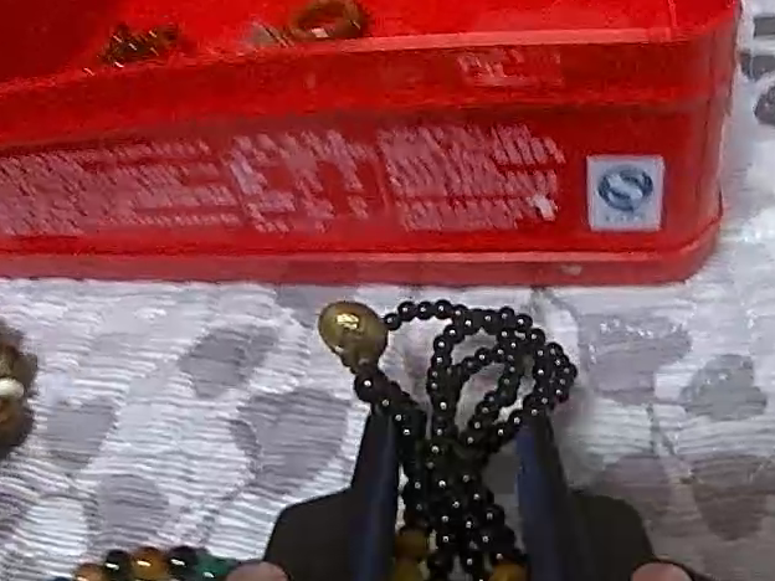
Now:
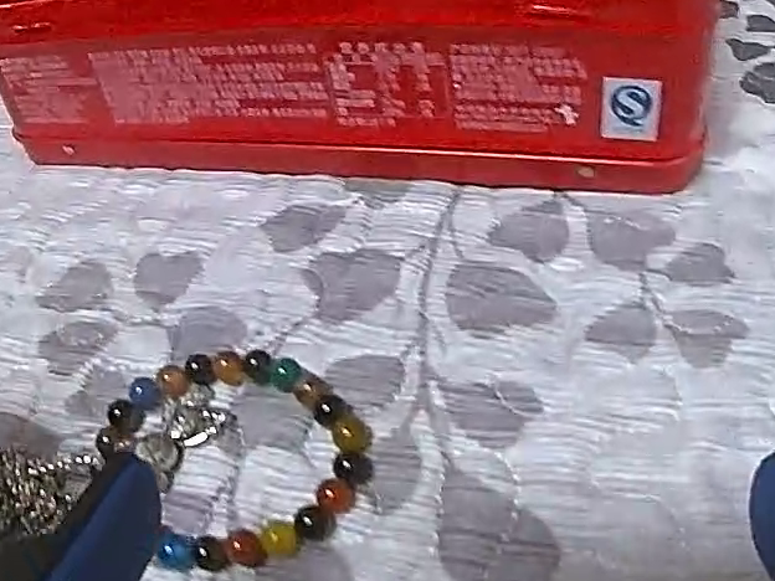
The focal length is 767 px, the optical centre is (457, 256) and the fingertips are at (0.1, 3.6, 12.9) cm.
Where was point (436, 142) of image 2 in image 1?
[379, 244]
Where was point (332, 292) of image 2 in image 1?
[266, 452]
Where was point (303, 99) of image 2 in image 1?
[208, 205]
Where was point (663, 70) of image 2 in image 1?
[663, 143]
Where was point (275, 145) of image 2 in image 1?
[187, 254]
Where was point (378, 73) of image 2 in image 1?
[292, 173]
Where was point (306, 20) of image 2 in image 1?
[192, 114]
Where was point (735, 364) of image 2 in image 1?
[773, 529]
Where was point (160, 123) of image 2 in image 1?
[54, 234]
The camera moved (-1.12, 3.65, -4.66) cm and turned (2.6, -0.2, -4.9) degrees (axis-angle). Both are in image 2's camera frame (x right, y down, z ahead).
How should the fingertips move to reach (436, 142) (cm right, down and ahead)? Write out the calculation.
Match in image 1: (379, 244)
Lens distortion: small
With the camera's turn undone = (379, 244) rotated by (-2.6, 0.2, 4.9) degrees = (382, 272)
Shift in y = 272 - 142 = 130 px
Pixels from centre = 272 - 256 = 16 px
Depth = (focal length * move down - pixels from centre * move ahead) / shift = (767 * 3.65 - 16 * (-4.66)) / 130 = (2799.55 - (-74.56)) / 130 = 2874.11 / 130 = 22.1 cm
Right of the camera = (x - centre x) * depth / focal length = (436 - 457) * 22.1 / 767 = -0.6 cm
Down from the camera = (y - centre y) * depth / focal length = (142 - 256) * 22.1 / 767 = -3.3 cm
From the fingertips = (right, down, depth) - fingertips = (-0.6, -3.3, 22.1) - (0.1, 3.6, 12.9) = (-0.7, -6.9, 9.2) cm
Is that point where the fingertips would close? no
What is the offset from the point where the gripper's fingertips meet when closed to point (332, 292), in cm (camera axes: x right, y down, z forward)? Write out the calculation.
Match in image 1: (266, 452)
Lens distortion: small
With the camera's turn undone = (266, 452) rotated by (-2.6, 0.2, 4.9) degrees = (249, 472)
Shift in y = 472 - 292 = 180 px
Pixels from centre = 472 - 256 = 216 px
Depth = (focal length * move down - pixels from centre * move ahead) / shift = (767 * 3.65 - 216 * (-4.66)) / 180 = (2799.55 - (-1006.56)) / 180 = 3806.11 / 180 = 21.1 cm
Right of the camera = (x - centre x) * depth / focal length = (332 - 457) * 21.1 / 767 = -3.4 cm
Down from the camera = (y - centre y) * depth / focal length = (292 - 256) * 21.1 / 767 = 1.0 cm
From the fingertips = (right, down, depth) - fingertips = (-3.4, 1.0, 21.1) - (0.1, 3.6, 12.9) = (-3.5, -2.6, 8.2) cm
Is that point where the fingertips would close? no
